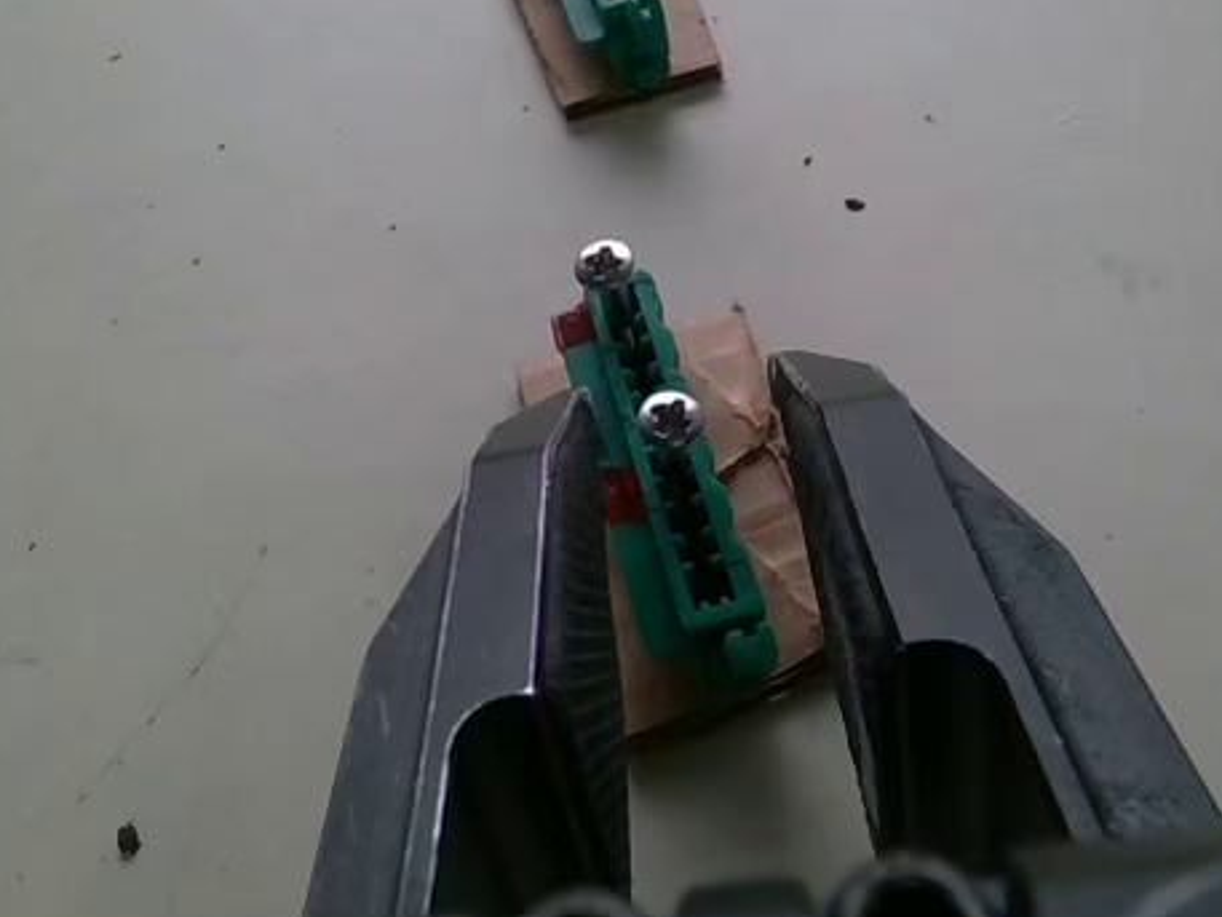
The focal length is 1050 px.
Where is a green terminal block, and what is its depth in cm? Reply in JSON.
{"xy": [683, 560], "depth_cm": 9.5}
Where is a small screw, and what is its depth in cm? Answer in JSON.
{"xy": [672, 418], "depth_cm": 9.9}
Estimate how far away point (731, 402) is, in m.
0.119
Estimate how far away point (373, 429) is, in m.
0.123
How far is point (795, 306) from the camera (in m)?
0.128
